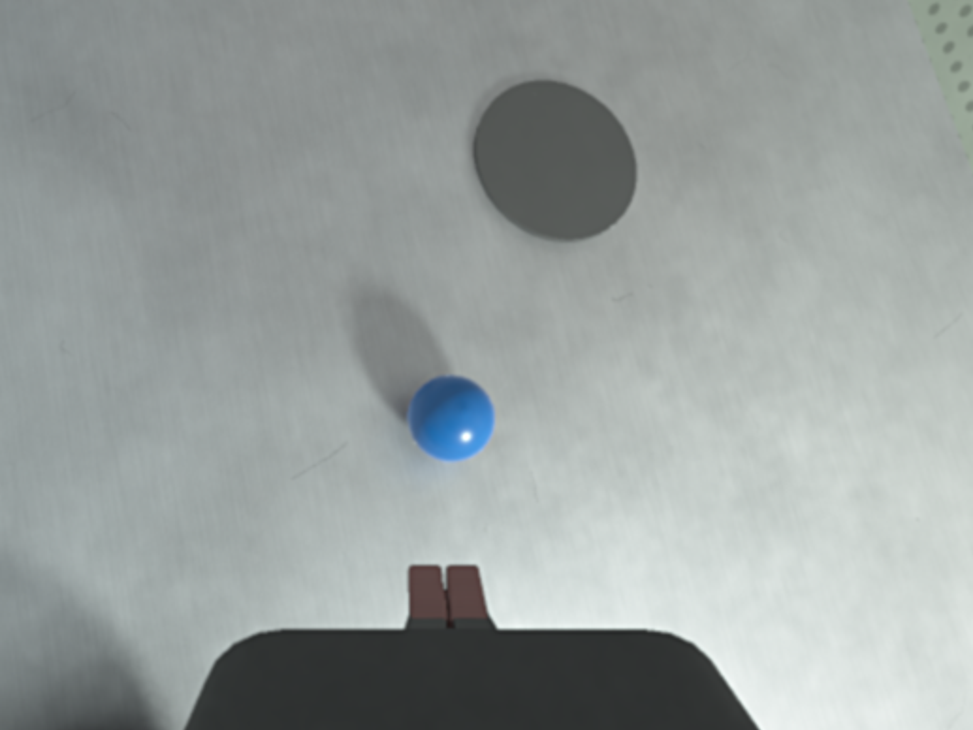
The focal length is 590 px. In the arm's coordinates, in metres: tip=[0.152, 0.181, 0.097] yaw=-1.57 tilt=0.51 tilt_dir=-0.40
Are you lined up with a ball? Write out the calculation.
Ball: pixel (450, 418)
Spot straight below the gripper: (378, 553)
Gap right in the image: about 0.025 m
Gap up in the image: about 0.058 m
Image right, in the arm's axes = (cos(yaw), sin(yaw)) = (cos(-1.57), sin(-1.57)) = (0.001, -1.000)
Image up, in the arm's axes = (-sin(yaw), cos(yaw)) = (1.000, 0.001)
Move = gap right * image right + gap up * image up = 0.025 * (0.001, -1.000) + 0.058 * (1.000, 0.001) = (0.058, -0.025) m
Target = tip + move = (0.152, 0.181) + (0.058, -0.025) = (0.210, 0.156) m
Distance to move = sqrt(0.058^2 + (-0.025)^2) = 0.063 m
Lined up (within 0.02 m)? 0.063 >= 0.02, so no
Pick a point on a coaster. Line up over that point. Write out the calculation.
Coaster: pixel (556, 160)
Spot straight below the gripper: (378, 553)
Gap right in the image: about 0.098 m
Gap up in the image: about 0.207 m
Image right, in the arm's axes = (cos(yaw), sin(yaw)) = (cos(-1.57), sin(-1.57)) = (0.001, -1.000)
Image up, in the arm's axes = (-sin(yaw), cos(yaw)) = (1.000, 0.001)
Move = gap right * image right + gap up * image up = 0.098 * (0.001, -1.000) + 0.207 * (1.000, 0.001) = (0.207, -0.098) m
Target = tip + move = (0.152, 0.181) + (0.207, -0.098) = (0.359, 0.083) m
Distance to move = sqrt(0.207^2 + (-0.098)^2) = 0.229 m
Lined up before moving (within 0.02 m)? 0.229 >= 0.02, so no
